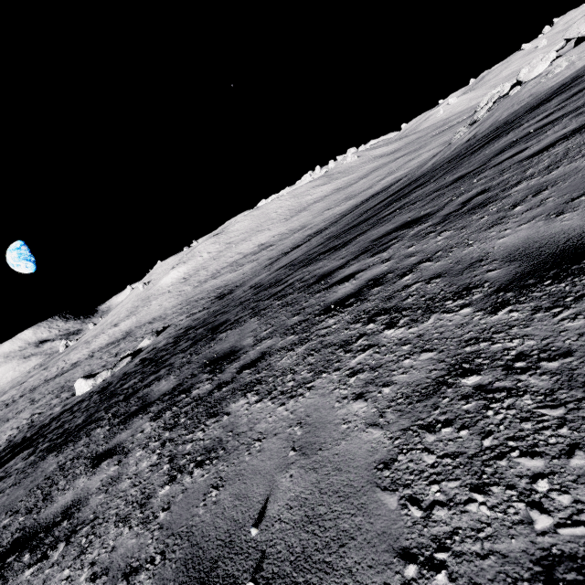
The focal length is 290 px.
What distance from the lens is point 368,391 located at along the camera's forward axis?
5.93 feet

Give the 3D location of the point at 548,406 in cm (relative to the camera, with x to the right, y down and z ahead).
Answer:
(97, 43, 110)

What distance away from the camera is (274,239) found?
51.9m

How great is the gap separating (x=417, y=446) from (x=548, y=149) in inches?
210

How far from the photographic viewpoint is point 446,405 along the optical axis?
4.53 ft

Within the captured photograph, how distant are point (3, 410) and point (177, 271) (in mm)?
39721

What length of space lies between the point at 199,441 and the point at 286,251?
1215 inches

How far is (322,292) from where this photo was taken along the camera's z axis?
15.6 ft

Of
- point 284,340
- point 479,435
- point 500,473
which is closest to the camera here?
point 500,473

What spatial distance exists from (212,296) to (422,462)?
34.6 m

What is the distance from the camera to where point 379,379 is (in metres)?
1.85

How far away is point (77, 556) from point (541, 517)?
113 inches

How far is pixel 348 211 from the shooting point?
33562 millimetres

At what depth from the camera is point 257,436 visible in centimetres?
210

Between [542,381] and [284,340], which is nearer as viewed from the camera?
[542,381]

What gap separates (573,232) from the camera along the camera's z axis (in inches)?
79.9

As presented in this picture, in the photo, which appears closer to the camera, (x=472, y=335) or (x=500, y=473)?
(x=500, y=473)

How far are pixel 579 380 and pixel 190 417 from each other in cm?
323

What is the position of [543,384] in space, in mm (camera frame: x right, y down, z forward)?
(1023, 374, 1192)

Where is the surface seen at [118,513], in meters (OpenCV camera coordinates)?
(-1.36, 1.73, 2.29)

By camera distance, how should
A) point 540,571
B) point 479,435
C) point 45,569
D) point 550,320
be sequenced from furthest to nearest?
point 45,569
point 550,320
point 479,435
point 540,571

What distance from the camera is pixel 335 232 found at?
15055 millimetres

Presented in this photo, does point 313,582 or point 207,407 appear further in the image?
point 207,407
